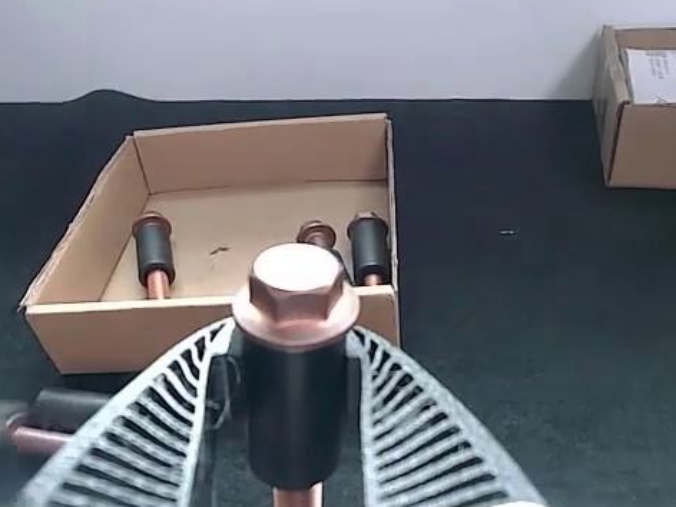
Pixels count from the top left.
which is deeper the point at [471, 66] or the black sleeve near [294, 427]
The point at [471, 66].
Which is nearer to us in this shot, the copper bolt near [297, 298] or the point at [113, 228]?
The copper bolt near [297, 298].
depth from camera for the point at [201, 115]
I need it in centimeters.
About 49.3cm.
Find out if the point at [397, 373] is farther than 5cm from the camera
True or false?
True.
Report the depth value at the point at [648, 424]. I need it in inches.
About 9.9in.
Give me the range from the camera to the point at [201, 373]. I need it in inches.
About 4.4in.
